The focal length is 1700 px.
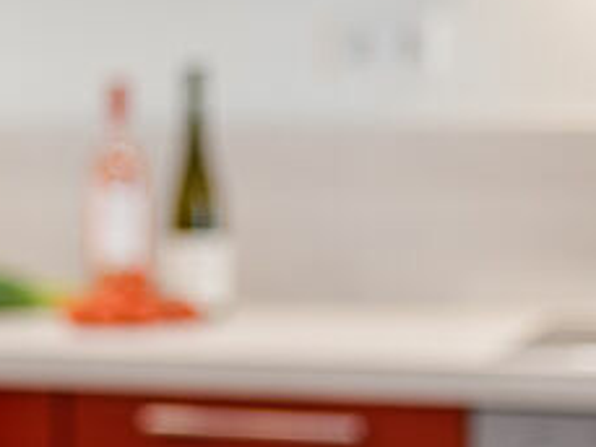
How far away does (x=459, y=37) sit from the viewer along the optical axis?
2774 mm

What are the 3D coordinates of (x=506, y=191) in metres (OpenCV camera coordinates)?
(0.33, -0.05, 2.75)

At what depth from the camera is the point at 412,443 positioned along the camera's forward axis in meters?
2.14

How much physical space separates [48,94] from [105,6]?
18 centimetres

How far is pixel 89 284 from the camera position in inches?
112

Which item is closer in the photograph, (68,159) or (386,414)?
(386,414)

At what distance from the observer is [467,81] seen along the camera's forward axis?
9.10 feet

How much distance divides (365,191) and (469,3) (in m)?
0.35

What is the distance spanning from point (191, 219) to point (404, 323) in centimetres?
44

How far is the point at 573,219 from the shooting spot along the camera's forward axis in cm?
272

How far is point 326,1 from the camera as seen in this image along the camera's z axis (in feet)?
9.24

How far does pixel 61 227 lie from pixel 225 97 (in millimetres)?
371

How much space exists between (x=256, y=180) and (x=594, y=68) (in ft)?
1.90

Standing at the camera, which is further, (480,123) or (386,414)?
(480,123)

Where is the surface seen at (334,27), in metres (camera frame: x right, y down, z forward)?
(0.06, -0.32, 2.82)

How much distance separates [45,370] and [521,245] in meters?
0.87

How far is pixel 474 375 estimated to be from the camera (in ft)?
6.89

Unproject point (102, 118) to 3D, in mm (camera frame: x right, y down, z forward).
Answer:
(-336, -182, 2917)

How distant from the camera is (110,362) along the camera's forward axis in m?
2.22

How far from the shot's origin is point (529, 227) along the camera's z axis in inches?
108

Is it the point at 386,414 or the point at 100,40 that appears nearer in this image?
the point at 386,414
